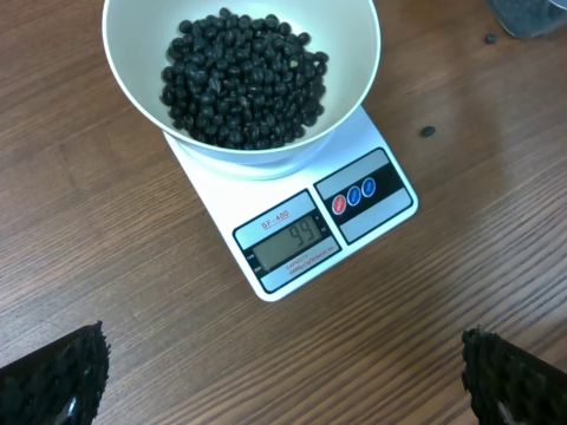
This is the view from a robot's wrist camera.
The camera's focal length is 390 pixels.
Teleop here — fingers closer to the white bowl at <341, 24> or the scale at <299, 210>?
The scale
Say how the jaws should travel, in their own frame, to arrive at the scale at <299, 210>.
0.2 inches to the right, 2.2 inches down and 7.7 inches forward
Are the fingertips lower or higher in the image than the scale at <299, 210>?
Lower
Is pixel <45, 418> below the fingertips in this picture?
Yes
